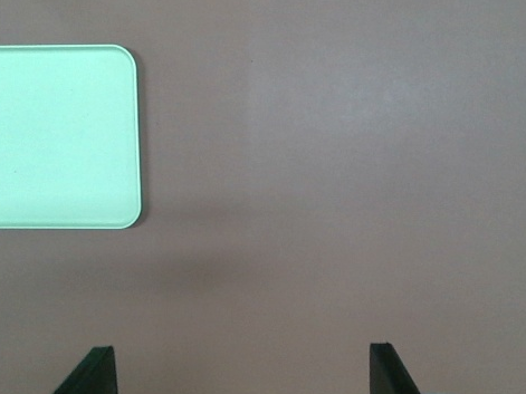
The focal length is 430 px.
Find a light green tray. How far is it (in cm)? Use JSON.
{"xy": [25, 131], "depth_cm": 63.2}
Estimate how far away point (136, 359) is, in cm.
67.1
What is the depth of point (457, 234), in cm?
63.8
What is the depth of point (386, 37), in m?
0.609
